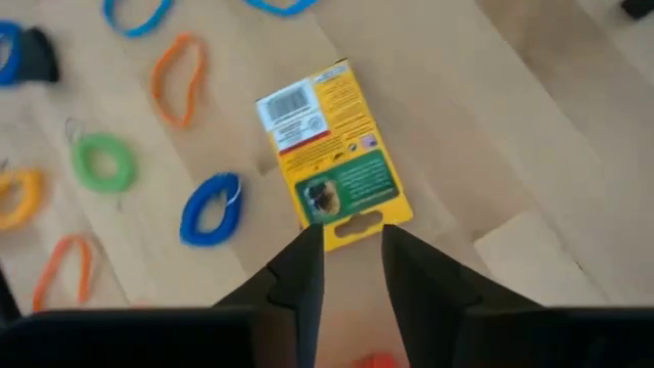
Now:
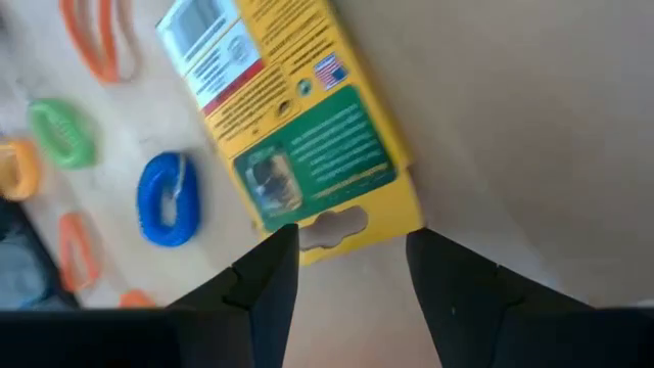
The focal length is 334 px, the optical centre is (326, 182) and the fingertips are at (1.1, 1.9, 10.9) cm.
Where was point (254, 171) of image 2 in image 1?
[310, 190]
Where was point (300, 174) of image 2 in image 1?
[342, 192]
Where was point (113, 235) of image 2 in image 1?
[129, 250]
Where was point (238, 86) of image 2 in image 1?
[310, 142]
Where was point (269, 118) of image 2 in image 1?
[327, 161]
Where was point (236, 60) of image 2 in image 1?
[312, 128]
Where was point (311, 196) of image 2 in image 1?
[346, 205]
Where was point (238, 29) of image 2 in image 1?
[317, 113]
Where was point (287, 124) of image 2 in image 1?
[339, 165]
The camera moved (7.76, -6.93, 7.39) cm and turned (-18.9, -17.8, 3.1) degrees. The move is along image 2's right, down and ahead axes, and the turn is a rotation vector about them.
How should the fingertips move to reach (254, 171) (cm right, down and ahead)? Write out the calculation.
In image 1: (310, 190)
Lens distortion: small
Without the rotation = (310, 190) rotated by (18.9, 17.8, -3.1) degrees = (416, 72)
Shift in x = 416 - 254 = 162 px
Pixels from centre = 416 - 326 = 90 px
Depth = (focal length * move right - pixels from centre * move ahead) / shift = (334 * 7.76 - 90 * 7.39) / 162 = (2591.84 - 665.1) / 162 = 1926.74 / 162 = 11.9 cm
Right of the camera = (x - centre x) * depth / focal length = (254 - 326) * 11.9 / 334 = -2.6 cm
Down from the camera = (y - centre y) * depth / focal length = (171 - 182) * 11.9 / 334 = -0.4 cm
Offset = (right, down, depth) - fingertips = (-2.6, -0.4, 11.9) - (1.1, 1.9, 10.9) = (-3.7, -2.3, 1.0) cm
Is that point where the fingertips would close? no
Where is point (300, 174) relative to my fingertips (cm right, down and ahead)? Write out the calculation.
In image 1: (342, 192)
Lens distortion: small
Without the rotation = (342, 192) rotated by (18.9, 17.8, -3.1) degrees = (453, 70)
Shift in x = 453 - 300 = 153 px
Pixels from centre = 453 - 326 = 127 px
Depth = (focal length * move right - pixels from centre * move ahead) / shift = (334 * 7.76 - 127 * 7.39) / 153 = (2591.84 - 938.53) / 153 = 1653.31 / 153 = 10.8 cm
Right of the camera = (x - centre x) * depth / focal length = (300 - 326) * 10.8 / 334 = -0.8 cm
Down from the camera = (y - centre y) * depth / focal length = (174 - 182) * 10.8 / 334 = -0.3 cm
Offset = (right, down, depth) - fingertips = (-0.8, -0.3, 10.8) - (1.1, 1.9, 10.9) = (-1.9, -2.2, -0.1) cm
Is that point where the fingertips would close? no
